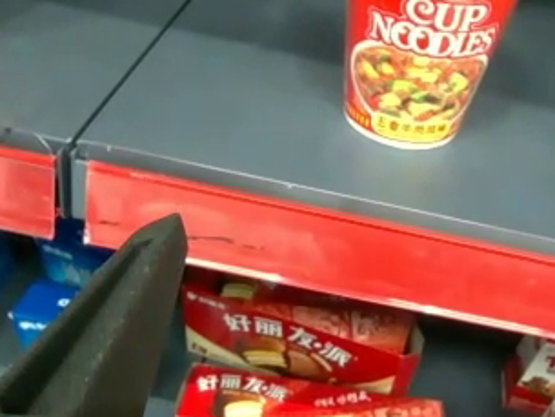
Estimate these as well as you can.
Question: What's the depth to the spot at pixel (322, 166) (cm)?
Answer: Depth: 29.2 cm.

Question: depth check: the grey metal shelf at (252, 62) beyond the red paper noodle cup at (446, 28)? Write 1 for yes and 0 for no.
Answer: 1

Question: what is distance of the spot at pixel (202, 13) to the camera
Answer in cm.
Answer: Roughly 40.3 cm.

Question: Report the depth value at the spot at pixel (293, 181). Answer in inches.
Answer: Somewhere near 11.1 in.

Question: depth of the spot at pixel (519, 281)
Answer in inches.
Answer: Looks like 10.5 in.

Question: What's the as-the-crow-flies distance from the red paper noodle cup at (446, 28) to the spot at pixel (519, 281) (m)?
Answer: 0.120 m or so.

